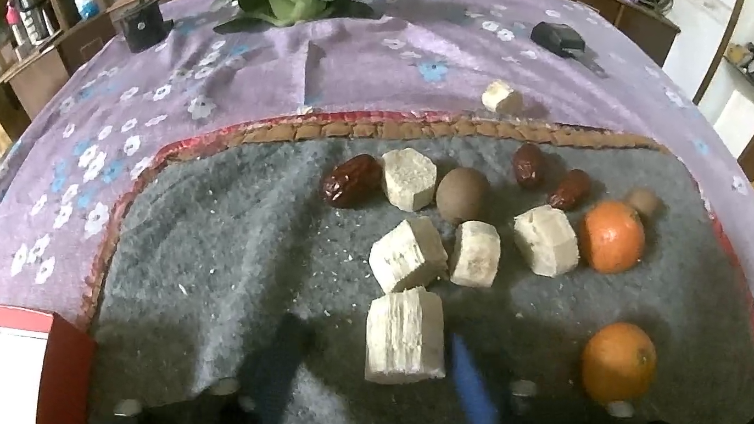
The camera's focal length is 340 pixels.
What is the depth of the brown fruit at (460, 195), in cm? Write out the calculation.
Physical size ≈ 2.3 cm
Edge pixels: (435, 194), (489, 198)
Apparent size = √((489 - 435)² + (198 - 194)²) = 54 px
Depth = focal length × physical size / apparent size = 340 × 2.3 / 54 = 14.5 cm
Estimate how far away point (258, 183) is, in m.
0.166
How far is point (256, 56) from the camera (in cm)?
25.8
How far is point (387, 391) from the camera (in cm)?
11.2
